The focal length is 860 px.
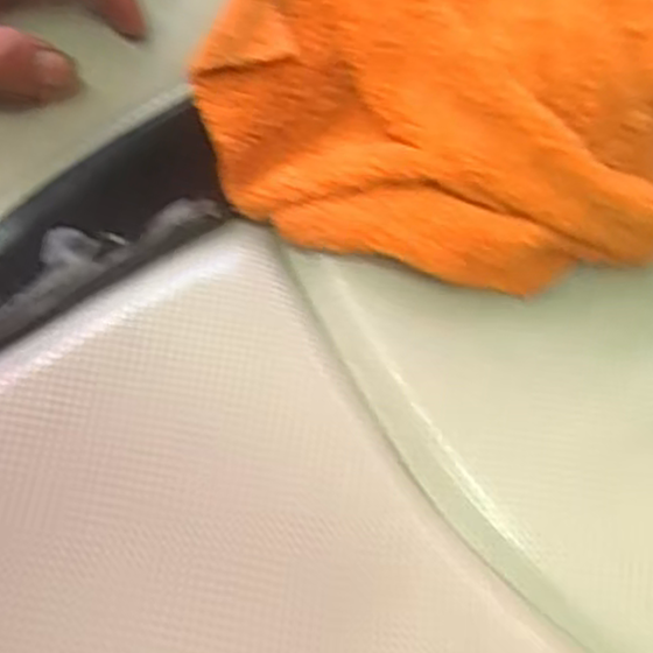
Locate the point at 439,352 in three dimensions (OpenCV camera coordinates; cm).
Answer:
(4.8, 1.1, 36.8)

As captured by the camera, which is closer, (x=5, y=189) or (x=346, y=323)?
(x=5, y=189)

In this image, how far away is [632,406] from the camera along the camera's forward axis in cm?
35.9

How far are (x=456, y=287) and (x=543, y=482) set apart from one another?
0.291ft

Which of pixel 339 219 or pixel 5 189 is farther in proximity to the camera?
pixel 339 219

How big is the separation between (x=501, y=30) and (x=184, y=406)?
20.1 centimetres

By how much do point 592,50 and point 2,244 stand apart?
0.243m

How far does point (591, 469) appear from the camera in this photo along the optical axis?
1.156 ft

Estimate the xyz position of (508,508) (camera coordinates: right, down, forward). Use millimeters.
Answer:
(74, 74, 352)

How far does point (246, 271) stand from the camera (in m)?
0.376

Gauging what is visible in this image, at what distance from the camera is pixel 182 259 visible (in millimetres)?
370

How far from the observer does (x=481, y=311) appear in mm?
371

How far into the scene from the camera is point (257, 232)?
0.374 m

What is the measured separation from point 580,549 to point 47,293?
0.774ft

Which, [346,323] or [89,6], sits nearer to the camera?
[89,6]

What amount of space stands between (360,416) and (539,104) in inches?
5.80

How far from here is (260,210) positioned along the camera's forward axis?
0.369 metres

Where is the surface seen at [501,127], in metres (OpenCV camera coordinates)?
(0.070, -0.080, 0.346)

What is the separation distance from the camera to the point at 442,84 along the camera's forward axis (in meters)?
0.357

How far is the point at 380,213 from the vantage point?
0.360 meters

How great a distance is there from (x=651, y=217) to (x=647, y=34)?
0.074 metres
